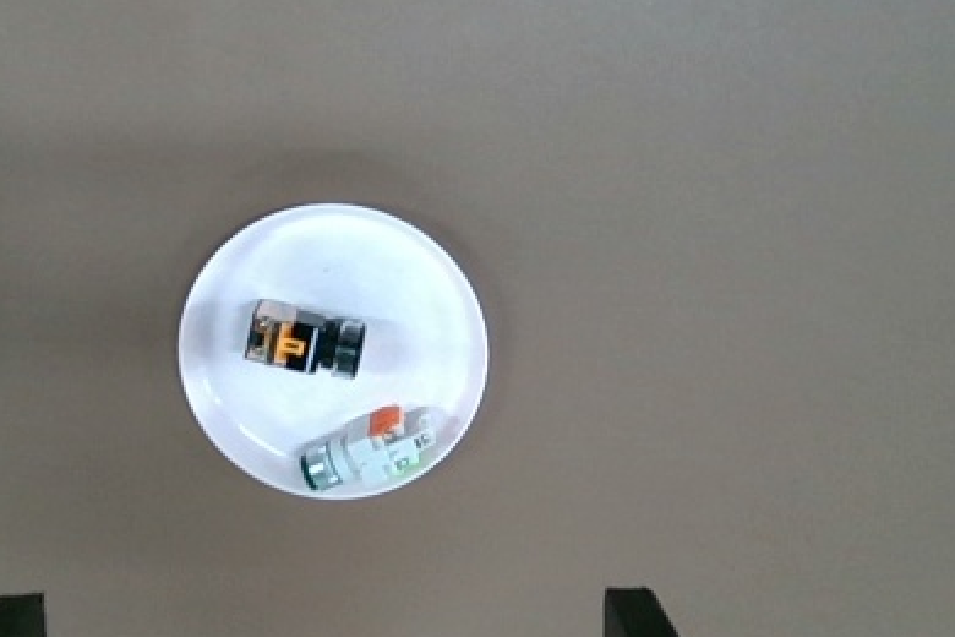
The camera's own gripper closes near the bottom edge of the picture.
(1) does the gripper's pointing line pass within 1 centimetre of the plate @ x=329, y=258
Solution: no
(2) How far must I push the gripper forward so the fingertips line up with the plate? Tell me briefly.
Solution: Still 40.9 centimetres.
